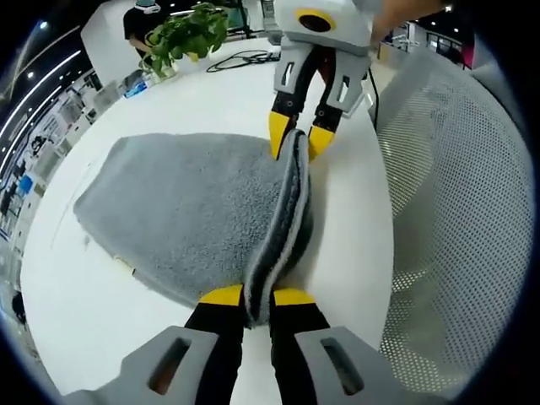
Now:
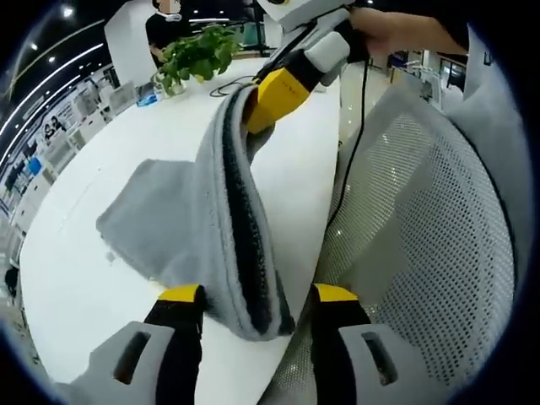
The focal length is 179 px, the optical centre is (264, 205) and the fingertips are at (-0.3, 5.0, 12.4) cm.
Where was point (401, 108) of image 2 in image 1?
[430, 67]
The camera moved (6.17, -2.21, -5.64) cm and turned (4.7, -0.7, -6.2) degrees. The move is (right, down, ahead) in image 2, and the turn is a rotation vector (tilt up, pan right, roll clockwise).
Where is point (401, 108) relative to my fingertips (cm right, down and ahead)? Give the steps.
Match in image 1: (430, 67)
Lens distortion: too large to triangulate
Depth by eye ≈ 16.0 cm
Right of the camera ≈ 18.4 cm
Down from the camera ≈ -13.0 cm
From the fingertips = (right, down, depth) - fingertips = (18.4, -13.0, 16.0) - (-0.3, 5.0, 12.4) = (18.7, -18.0, 3.6) cm
Is that point where the fingertips would close? no
